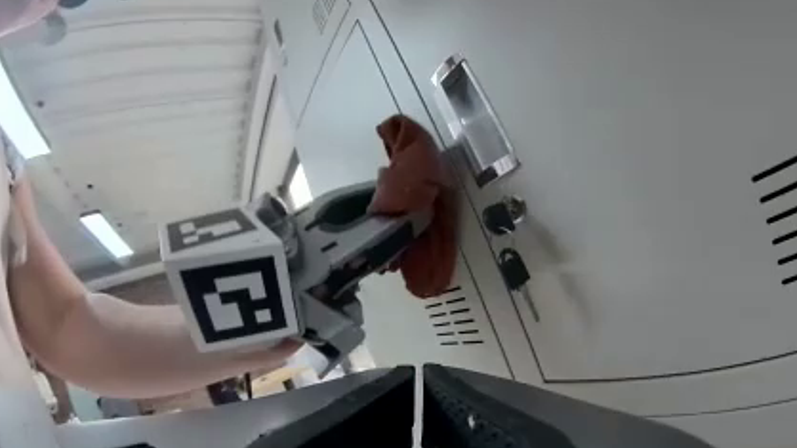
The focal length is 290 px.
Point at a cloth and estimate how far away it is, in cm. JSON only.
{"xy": [414, 182], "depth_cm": 20.0}
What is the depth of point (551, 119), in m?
0.166
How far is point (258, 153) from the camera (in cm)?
234.1
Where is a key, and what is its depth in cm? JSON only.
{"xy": [511, 265], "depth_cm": 17.4}
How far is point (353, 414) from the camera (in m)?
0.072
